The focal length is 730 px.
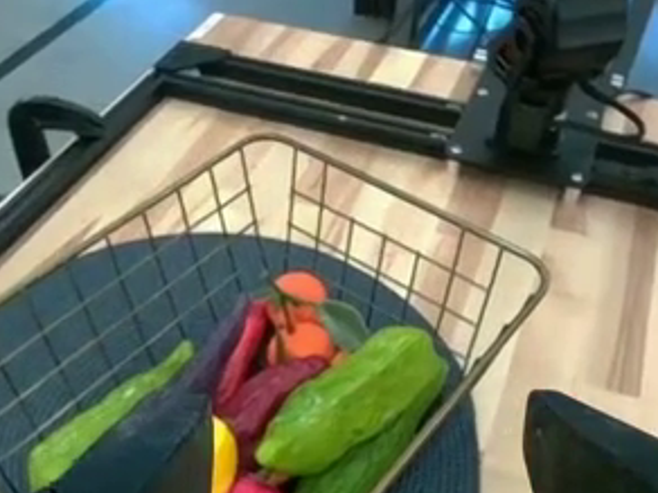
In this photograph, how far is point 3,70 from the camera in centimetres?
248.9

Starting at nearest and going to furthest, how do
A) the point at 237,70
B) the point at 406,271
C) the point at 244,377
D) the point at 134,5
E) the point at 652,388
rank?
the point at 244,377, the point at 652,388, the point at 406,271, the point at 237,70, the point at 134,5

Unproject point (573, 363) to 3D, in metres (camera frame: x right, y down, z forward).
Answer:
(0.173, 0.084, 0.522)

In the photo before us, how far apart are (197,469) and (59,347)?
1.502 ft

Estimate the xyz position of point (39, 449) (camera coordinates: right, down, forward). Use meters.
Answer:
(-0.169, 0.118, 0.410)

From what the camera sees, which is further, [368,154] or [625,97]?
[625,97]

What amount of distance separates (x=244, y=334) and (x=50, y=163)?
303 mm

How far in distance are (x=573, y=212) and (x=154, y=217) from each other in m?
0.364

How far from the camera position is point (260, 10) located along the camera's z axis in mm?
2846

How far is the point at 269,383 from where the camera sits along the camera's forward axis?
1.415ft

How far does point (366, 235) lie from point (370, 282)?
0.059m

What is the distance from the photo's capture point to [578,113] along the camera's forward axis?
70.0 cm

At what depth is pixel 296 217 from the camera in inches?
24.84

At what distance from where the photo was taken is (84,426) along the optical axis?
16.49 inches

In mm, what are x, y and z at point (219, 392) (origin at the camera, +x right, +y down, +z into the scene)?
(-67, 89, 435)

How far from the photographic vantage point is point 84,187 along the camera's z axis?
0.656 metres

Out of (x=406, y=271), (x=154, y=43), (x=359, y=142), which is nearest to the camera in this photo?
(x=406, y=271)

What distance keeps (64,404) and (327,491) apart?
198 millimetres

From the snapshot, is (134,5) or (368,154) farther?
(134,5)

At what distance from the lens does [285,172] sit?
0.678 m

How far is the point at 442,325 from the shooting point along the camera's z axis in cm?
54.5

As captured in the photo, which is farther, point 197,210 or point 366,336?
point 197,210

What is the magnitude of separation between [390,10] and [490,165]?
2380 millimetres
